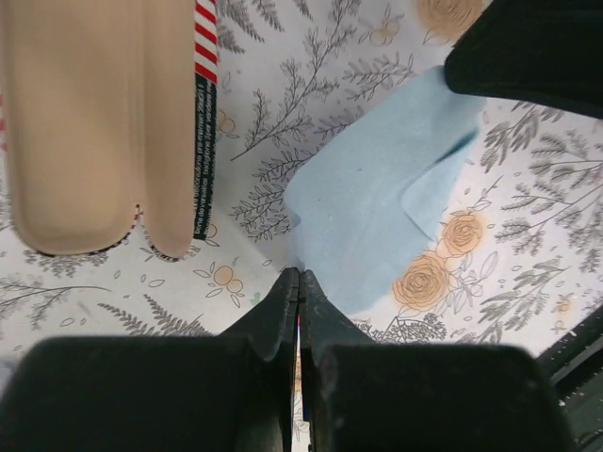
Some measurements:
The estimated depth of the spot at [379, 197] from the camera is 16.3 centimeters.
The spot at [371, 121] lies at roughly 14.8 centimeters from the camera.
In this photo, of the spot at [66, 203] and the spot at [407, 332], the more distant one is the spot at [407, 332].
